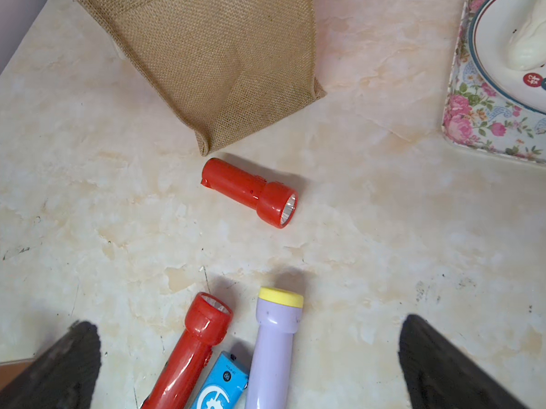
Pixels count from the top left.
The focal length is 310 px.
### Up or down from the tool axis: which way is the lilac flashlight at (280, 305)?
down

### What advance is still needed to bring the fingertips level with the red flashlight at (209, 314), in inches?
6.0

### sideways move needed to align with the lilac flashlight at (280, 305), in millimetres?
28 right

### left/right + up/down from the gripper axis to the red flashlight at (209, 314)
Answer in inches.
1.6 left, then 7.1 down

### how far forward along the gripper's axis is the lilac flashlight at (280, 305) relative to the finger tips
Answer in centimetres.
14.6

